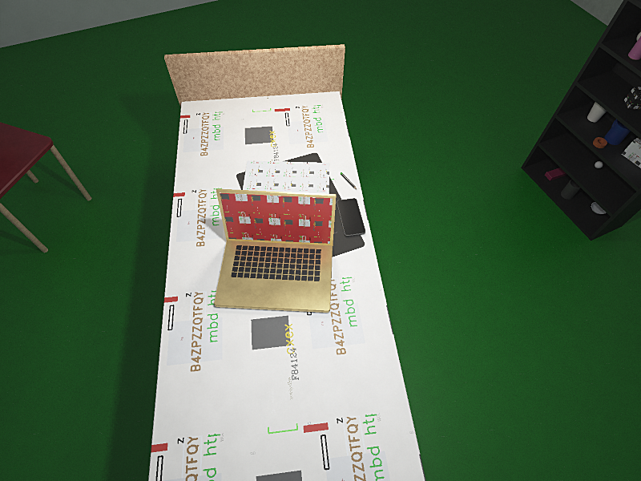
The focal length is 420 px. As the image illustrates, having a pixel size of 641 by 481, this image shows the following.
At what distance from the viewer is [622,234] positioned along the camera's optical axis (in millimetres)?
2377

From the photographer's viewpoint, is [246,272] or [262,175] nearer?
[246,272]

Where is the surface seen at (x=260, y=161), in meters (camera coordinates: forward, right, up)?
(1.505, -0.218, 0.285)

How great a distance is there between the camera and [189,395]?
1071 millimetres

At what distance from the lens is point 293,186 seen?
1445 millimetres

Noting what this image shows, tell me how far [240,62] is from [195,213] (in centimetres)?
61.7

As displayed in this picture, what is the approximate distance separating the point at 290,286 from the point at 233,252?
0.702 ft

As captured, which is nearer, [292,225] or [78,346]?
[292,225]

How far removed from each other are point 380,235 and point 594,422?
4.271 ft

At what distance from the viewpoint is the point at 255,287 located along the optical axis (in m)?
1.223

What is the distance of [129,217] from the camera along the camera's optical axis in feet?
7.837

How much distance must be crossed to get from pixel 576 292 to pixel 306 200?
5.722 feet

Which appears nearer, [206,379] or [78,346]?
[206,379]

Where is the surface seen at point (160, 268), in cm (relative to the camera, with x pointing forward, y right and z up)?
(221.6, -84.9, -14.7)

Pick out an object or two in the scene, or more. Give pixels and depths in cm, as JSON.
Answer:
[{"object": "laptop", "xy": [276, 250], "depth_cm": 129.0}, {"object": "phone", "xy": [351, 217], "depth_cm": 136.8}]

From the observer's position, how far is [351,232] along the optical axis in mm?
1337

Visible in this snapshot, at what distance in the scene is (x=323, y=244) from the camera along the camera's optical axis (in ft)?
4.277

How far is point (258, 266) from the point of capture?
1.259 metres
